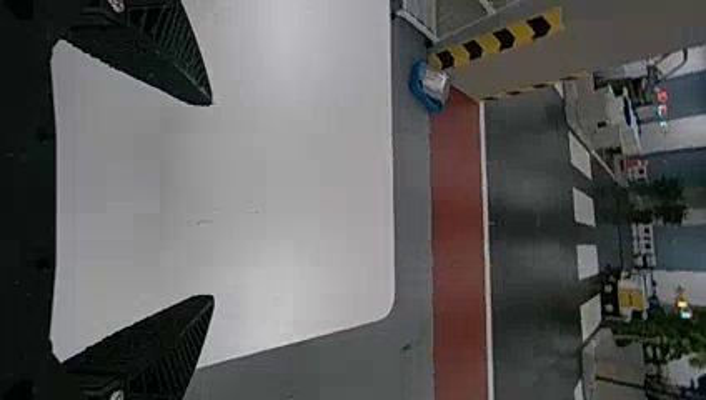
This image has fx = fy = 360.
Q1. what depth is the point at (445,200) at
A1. 247.3 centimetres.

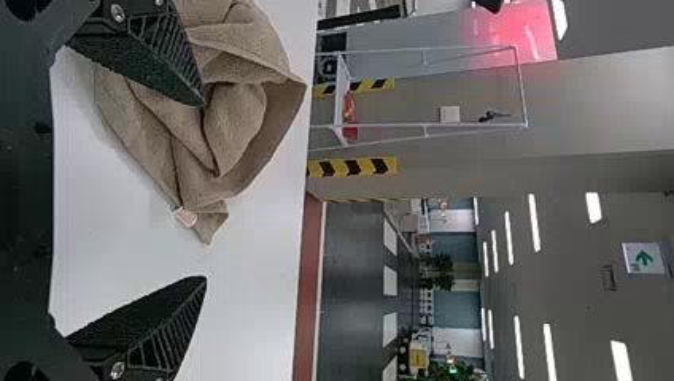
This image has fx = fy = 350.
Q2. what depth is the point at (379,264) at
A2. 621.5 centimetres.

